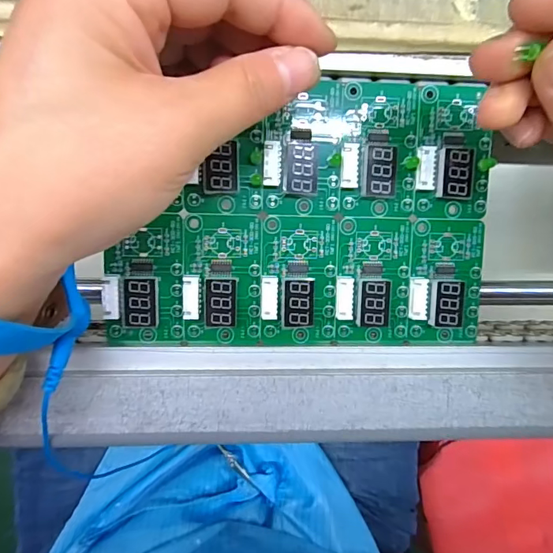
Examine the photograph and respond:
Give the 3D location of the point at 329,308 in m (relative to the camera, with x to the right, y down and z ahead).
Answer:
(0.026, 0.016, 0.218)

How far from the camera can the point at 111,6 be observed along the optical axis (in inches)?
4.40

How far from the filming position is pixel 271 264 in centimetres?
21.3

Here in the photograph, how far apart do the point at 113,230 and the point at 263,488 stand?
30.2 centimetres

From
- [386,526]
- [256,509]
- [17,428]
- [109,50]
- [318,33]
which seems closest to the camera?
[109,50]

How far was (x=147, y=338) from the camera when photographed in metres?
0.214

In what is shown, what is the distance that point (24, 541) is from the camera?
0.413 m

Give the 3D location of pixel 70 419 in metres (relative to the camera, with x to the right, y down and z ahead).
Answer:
(-0.095, 0.066, 0.204)

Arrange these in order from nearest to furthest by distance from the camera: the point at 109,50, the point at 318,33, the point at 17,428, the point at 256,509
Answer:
1. the point at 109,50
2. the point at 318,33
3. the point at 17,428
4. the point at 256,509

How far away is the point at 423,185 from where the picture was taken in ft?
0.692

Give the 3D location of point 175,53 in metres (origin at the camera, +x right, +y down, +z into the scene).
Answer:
(-0.039, -0.086, 0.170)

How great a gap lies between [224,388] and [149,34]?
14.7 cm

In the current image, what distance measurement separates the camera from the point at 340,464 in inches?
15.64

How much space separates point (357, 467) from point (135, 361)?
26.9 centimetres

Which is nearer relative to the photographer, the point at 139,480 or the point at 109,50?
the point at 109,50

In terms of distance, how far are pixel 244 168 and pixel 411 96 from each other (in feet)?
0.283

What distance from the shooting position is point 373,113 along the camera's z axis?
0.683 feet

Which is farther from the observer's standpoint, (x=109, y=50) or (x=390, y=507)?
(x=390, y=507)

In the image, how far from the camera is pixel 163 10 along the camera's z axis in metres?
0.123

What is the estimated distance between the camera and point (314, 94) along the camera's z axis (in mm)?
205

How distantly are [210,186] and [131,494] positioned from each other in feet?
0.958

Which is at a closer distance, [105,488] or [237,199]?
[237,199]

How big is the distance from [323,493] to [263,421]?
0.189 m
